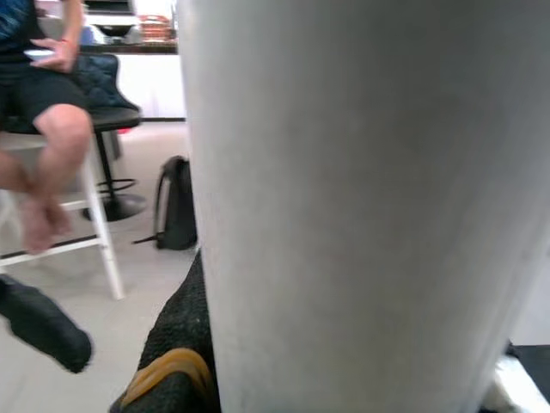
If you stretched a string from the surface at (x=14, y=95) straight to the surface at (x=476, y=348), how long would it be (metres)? 1.277 metres.
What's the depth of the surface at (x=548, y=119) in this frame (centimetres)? 4.5 centimetres.
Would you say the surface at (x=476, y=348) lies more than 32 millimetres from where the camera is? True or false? True.
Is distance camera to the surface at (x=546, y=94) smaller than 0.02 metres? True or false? False.
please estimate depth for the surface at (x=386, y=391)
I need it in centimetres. 6.1 centimetres.
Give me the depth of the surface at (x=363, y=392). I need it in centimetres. 6.2 centimetres.
